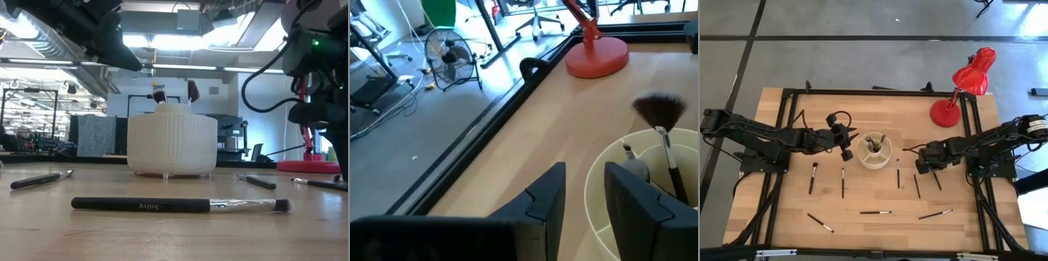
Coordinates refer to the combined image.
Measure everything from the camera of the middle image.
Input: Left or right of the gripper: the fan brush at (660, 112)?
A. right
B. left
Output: A
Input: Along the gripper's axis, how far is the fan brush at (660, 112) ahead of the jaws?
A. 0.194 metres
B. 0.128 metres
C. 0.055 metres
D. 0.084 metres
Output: D
